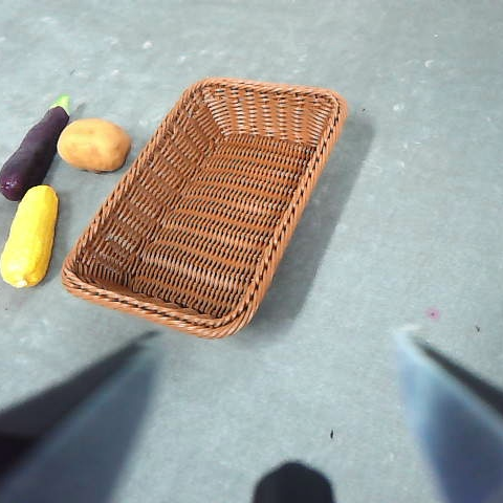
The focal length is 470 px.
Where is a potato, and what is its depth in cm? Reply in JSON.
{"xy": [92, 144], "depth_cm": 53.8}
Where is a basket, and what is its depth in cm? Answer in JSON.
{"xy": [180, 250], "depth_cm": 48.2}
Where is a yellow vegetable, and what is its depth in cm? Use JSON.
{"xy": [26, 254], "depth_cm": 48.3}
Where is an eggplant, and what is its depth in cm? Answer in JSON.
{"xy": [24, 170], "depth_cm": 55.9}
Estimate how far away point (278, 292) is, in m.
0.445
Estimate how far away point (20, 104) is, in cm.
68.8
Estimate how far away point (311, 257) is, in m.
0.461
